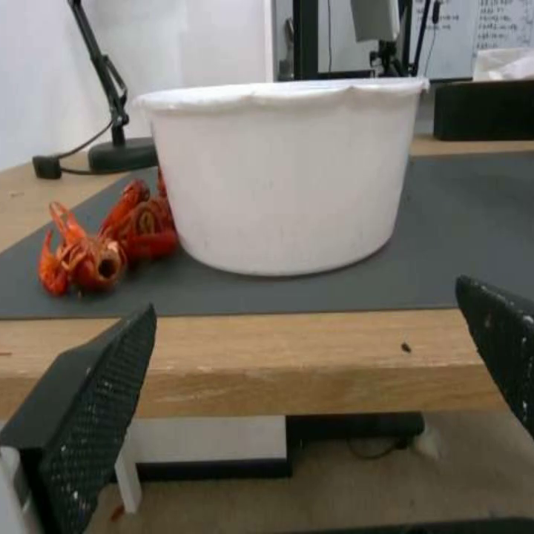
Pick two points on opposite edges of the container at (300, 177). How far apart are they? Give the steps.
Physical span ≈ 16.9 cm
Opposite edges: (166, 185), (404, 172)
Span in pixels = √((404 - 166)² + (185 - 172)²) = 238 px
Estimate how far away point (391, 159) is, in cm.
23.7
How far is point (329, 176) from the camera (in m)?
0.217
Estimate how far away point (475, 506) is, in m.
0.936
